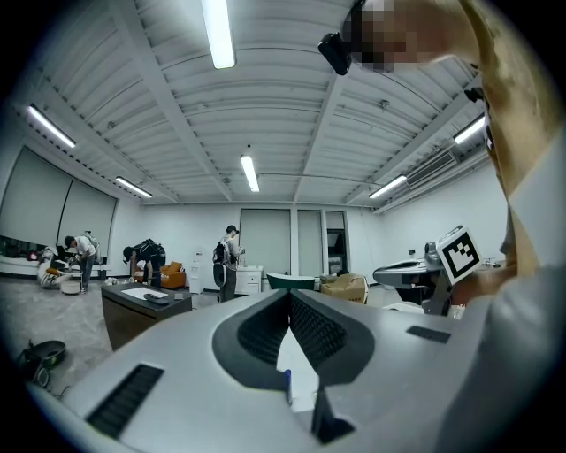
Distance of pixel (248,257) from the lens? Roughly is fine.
362 centimeters

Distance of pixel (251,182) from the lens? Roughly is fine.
249 centimeters

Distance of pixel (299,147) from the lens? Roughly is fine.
202 centimeters

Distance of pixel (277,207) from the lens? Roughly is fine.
401 centimeters

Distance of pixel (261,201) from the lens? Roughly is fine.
374 centimeters

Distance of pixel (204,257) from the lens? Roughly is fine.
341 centimeters

